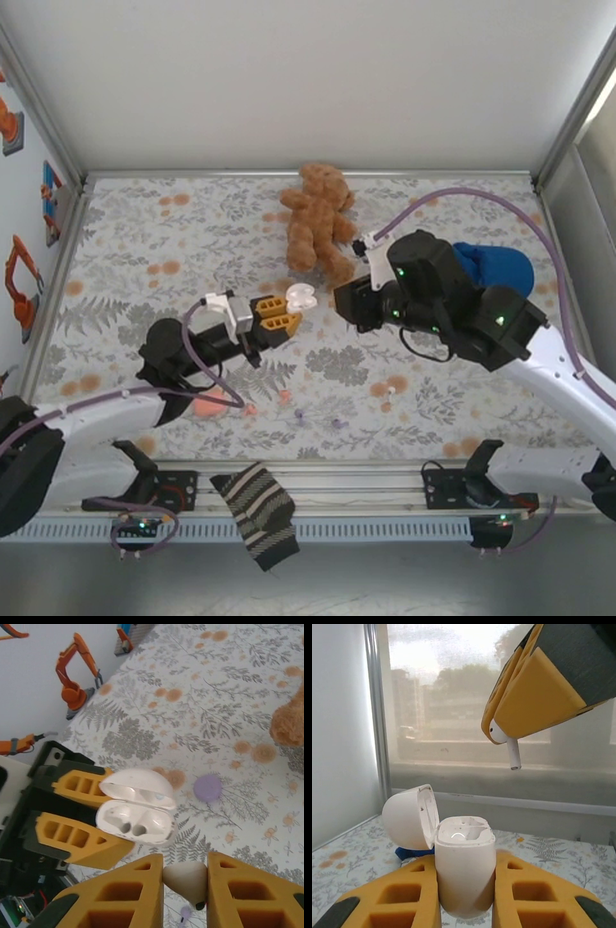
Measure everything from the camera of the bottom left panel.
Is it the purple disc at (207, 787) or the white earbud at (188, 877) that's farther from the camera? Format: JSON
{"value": "purple disc"}

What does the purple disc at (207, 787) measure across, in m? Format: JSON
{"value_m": 0.050}

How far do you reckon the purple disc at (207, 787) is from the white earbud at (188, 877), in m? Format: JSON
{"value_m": 0.352}

